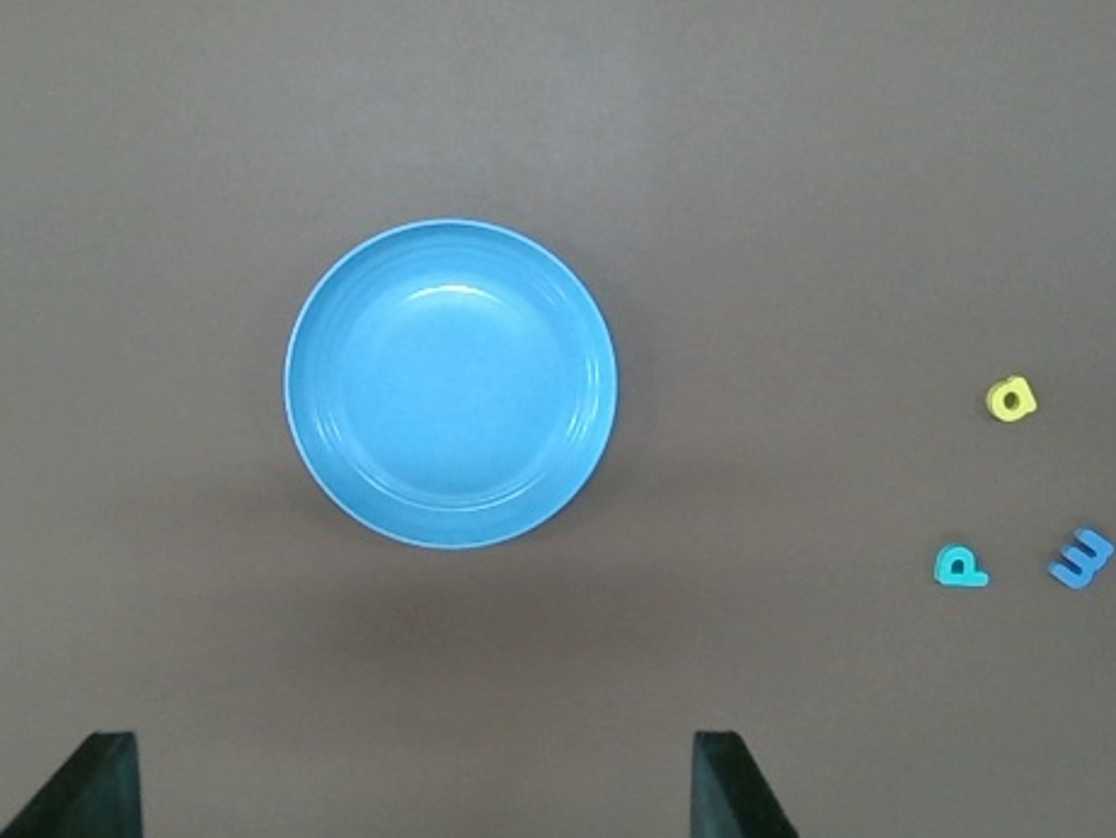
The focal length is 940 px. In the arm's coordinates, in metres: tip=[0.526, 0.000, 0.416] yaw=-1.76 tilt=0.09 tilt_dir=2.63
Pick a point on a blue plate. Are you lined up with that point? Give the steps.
Blue plate: at (451, 357)
Going straight down, the gripper lands at: (480, 381)
Offset right in the picture ≈ -0.017 m
Offset up in the picture ≈ 0.015 m
Picture right, in the arm's axes = (cos(yaw), sin(yaw)) = (cos(-1.76), sin(-1.76)) = (-0.188, -0.982)
Picture up, in the arm's axes = (-sin(yaw), cos(yaw)) = (0.982, -0.188)
Move = offset right × picture right + offset up × picture up = -0.017 × (-0.188, -0.982) + 0.015 × (0.982, -0.188) = (0.018, 0.014) m
Goal = tip + move = (0.526, 0.000) + (0.018, 0.014) = (0.544, 0.014) m
Distance to move = √(0.018² + 0.014²) = 0.023 m
Lined up (within 0.02 m)? 0.023 ≥ 0.02, so no
